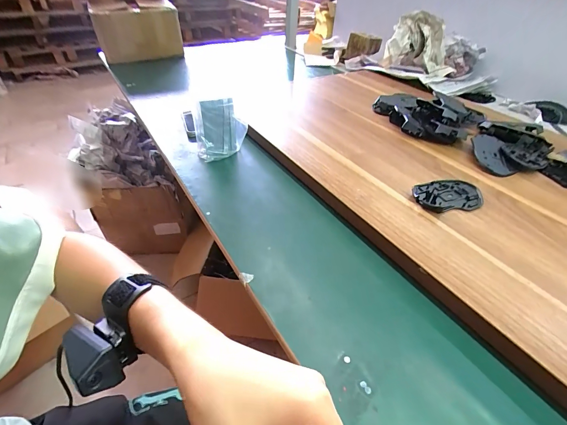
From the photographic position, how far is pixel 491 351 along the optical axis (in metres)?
0.30

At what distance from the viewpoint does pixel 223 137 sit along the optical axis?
568 millimetres

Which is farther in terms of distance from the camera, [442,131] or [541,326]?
[442,131]

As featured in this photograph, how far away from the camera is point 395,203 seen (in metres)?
0.45

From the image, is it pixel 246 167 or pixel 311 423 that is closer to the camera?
pixel 311 423

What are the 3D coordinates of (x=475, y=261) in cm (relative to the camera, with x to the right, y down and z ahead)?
(23.6, 6.0, 36.9)

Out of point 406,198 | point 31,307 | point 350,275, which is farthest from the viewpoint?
point 406,198

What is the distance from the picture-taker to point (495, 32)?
965 mm

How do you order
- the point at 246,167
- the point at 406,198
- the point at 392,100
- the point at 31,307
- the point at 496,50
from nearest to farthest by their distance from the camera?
the point at 31,307 < the point at 406,198 < the point at 246,167 < the point at 392,100 < the point at 496,50

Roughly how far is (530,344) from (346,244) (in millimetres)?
217

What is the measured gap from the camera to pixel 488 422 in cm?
26.6

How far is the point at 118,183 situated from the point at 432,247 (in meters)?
1.02

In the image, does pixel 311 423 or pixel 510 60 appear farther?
pixel 510 60

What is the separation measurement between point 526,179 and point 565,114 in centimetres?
46.3

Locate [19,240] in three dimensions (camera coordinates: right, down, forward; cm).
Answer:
(-24.5, 2.6, 27.8)

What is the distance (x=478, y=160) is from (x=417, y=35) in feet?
1.98

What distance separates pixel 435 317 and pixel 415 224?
0.13 metres

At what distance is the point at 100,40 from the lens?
995mm

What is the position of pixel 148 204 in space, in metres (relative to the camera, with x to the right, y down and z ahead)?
(-0.505, -0.028, 1.121)

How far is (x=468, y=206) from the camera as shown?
1.481 feet

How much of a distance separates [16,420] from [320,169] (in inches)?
22.02

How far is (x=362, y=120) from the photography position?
2.157ft

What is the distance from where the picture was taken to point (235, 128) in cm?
58.5
